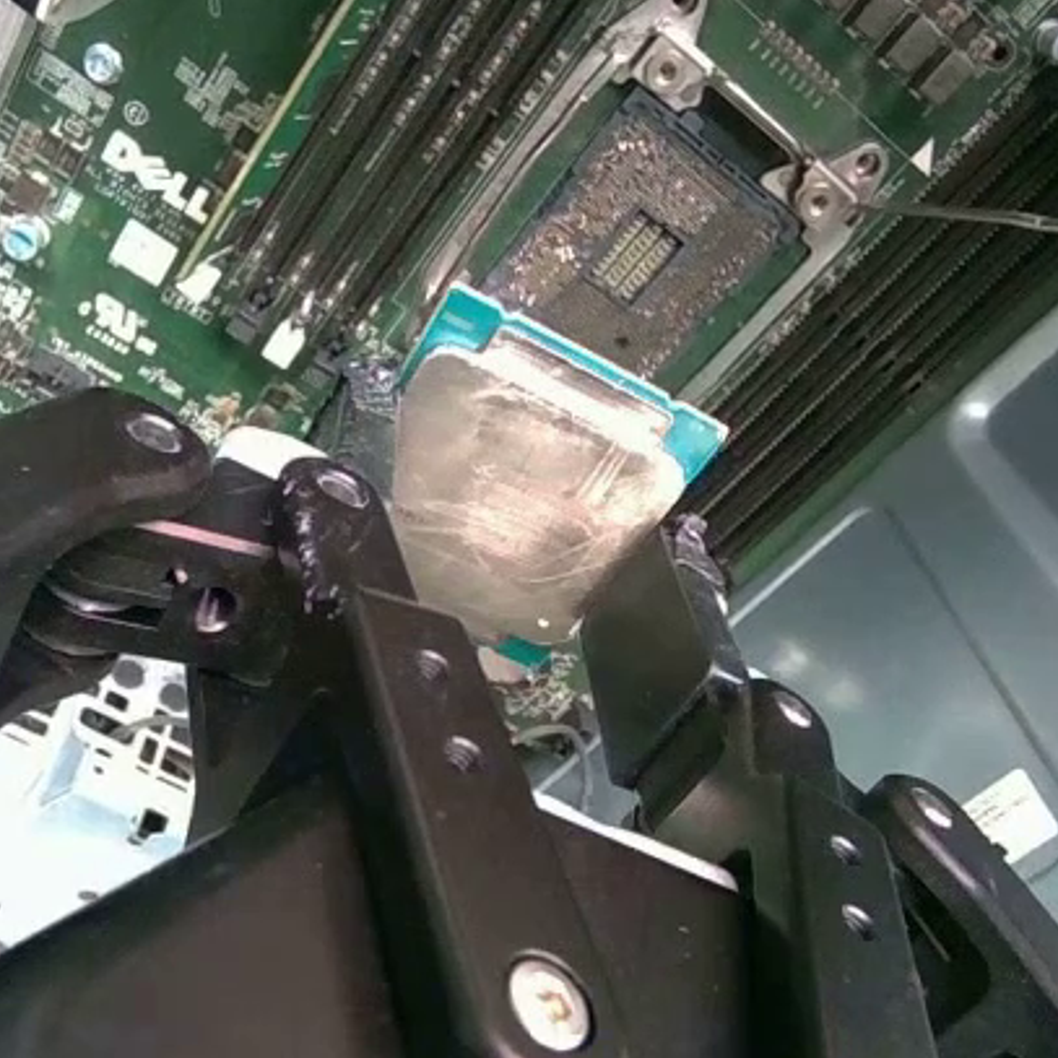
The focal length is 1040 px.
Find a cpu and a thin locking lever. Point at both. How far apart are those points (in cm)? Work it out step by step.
Cpu: pixel (531, 474), depth: about 14.4 cm
Thin locking lever: pixel (1020, 214), depth: about 23.4 cm
Offset in the image plane: about 13.7 cm
Depth offset = 23.4 - 14.4 = 9.0 cm
Straight-line distance = sqrt(offset in the image plane^2 + depth offset^2) = sqrt(13.7^2 + 9.0^2) = 16.4 cm
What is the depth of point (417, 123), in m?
0.226
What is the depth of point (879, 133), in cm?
22.7
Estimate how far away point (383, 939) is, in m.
0.068
